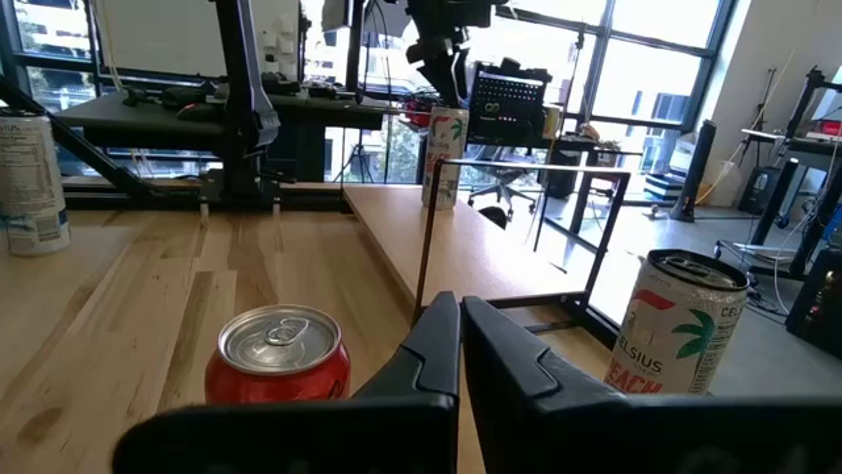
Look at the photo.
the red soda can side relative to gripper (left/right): left
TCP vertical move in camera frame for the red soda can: down
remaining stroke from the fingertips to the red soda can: 57 mm
